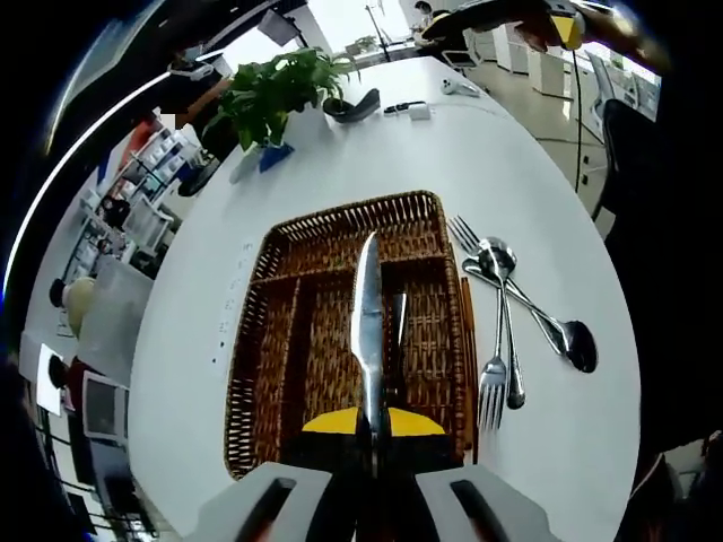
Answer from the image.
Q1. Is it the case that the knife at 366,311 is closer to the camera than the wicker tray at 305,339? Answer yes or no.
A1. yes

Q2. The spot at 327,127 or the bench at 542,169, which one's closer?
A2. the bench at 542,169

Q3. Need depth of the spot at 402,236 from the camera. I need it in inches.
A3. 11.9in

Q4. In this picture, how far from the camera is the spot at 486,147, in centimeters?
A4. 34.9cm

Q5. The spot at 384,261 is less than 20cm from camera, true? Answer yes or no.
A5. no

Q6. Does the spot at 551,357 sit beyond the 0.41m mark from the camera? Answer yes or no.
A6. no

